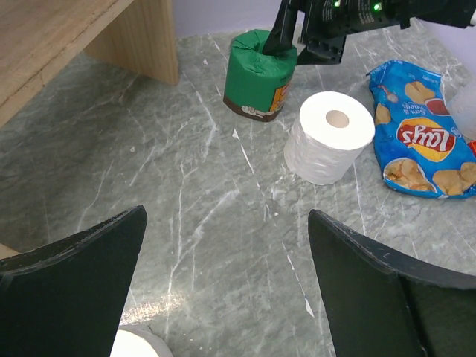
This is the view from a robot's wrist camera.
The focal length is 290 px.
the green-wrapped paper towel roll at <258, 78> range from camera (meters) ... 0.454
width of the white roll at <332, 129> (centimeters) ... 10.3
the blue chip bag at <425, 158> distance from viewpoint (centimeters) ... 50.1
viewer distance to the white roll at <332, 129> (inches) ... 16.2
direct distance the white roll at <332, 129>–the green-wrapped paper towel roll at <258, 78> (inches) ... 5.6
